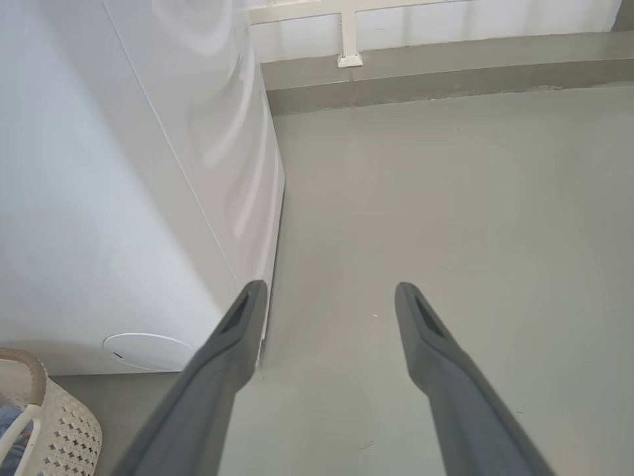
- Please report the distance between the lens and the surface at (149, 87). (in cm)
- It's 20.1 centimetres away.
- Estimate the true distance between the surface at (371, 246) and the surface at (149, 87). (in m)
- 0.403 metres or so.
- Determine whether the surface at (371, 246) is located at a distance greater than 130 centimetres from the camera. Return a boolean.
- false
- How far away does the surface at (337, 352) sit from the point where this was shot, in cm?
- 42.1 centimetres or so.
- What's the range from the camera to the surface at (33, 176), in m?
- Its depth is about 0.187 metres.
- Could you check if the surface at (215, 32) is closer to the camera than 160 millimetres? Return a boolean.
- false
